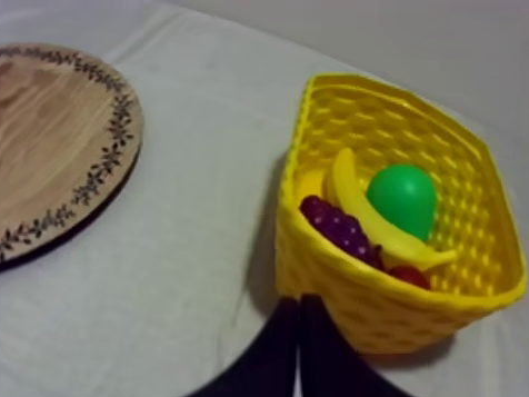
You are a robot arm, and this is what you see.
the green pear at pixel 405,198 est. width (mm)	64
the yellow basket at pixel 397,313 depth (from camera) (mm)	238
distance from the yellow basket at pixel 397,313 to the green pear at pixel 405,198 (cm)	15
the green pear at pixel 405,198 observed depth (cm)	36
